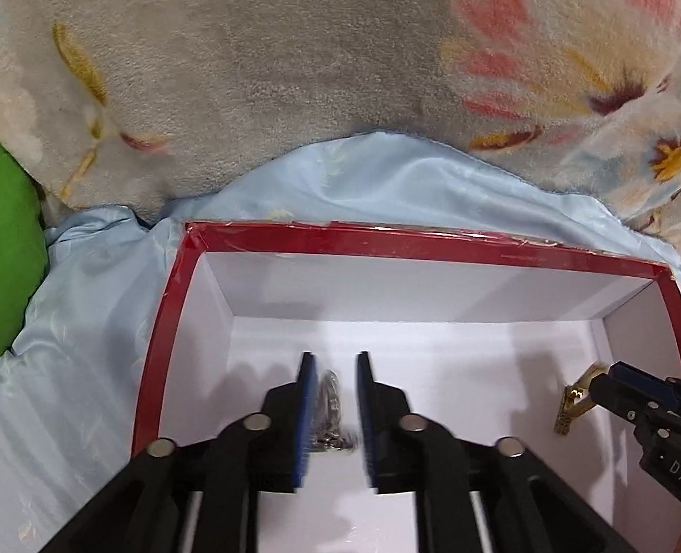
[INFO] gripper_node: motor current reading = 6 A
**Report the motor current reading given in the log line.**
The motor current reading is 6 A.

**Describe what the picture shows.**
Black gripper fingers reach over a white box with a red rim that holds small silver- and gold-coloured metallic items, with shiny light blue fabric and a grey floral blanket around it.

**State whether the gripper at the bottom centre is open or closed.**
Open, fingers apart

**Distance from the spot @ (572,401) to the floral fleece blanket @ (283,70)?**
28.6 centimetres

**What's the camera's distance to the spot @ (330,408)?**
16.7 centimetres

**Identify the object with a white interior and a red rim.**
It is an open box.

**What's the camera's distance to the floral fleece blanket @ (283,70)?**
15.4 centimetres

